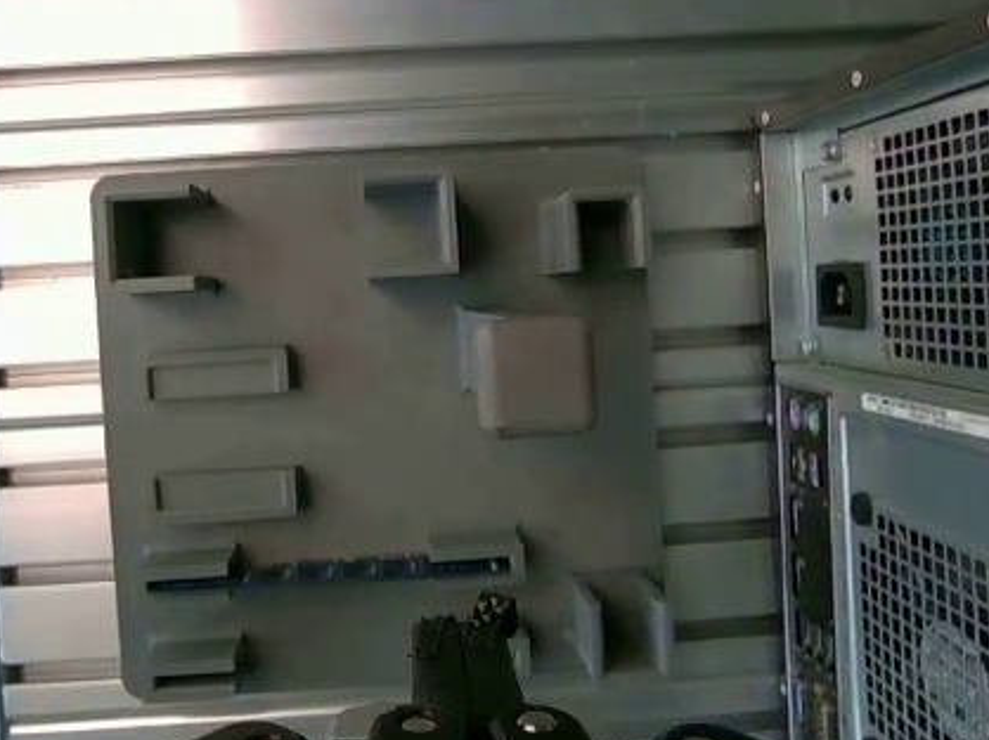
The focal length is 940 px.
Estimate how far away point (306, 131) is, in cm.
37.7
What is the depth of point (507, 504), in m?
0.37
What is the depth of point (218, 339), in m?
0.37
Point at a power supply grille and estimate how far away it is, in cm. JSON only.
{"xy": [947, 173], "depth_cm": 27.8}
